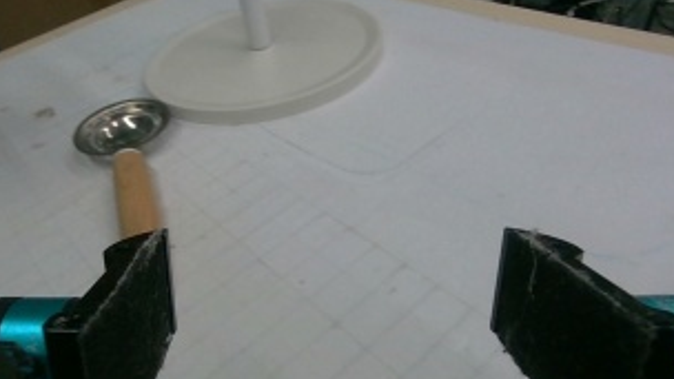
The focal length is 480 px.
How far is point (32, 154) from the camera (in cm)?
37.5
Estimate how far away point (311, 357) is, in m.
0.209
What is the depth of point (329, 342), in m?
0.213
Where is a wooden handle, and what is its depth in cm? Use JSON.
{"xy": [138, 211], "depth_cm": 27.3}
